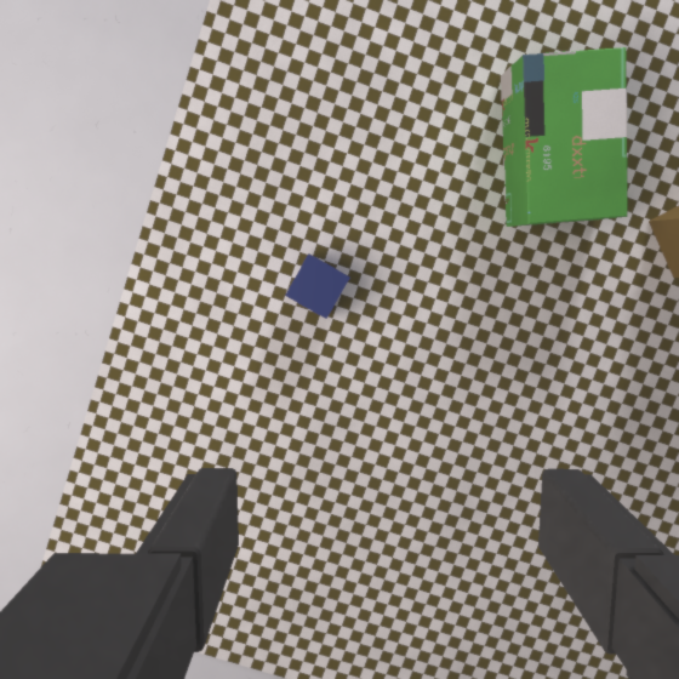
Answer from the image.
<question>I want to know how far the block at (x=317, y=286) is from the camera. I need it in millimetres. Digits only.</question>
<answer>369</answer>
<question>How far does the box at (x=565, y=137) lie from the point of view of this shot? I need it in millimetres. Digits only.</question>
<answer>346</answer>
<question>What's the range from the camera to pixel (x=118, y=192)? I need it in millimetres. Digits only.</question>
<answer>386</answer>
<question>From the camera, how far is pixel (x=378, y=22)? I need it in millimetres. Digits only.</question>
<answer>376</answer>
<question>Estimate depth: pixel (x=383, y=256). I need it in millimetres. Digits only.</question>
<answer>396</answer>
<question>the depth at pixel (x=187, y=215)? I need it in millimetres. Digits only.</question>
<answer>389</answer>
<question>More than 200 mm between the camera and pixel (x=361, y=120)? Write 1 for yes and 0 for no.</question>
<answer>1</answer>
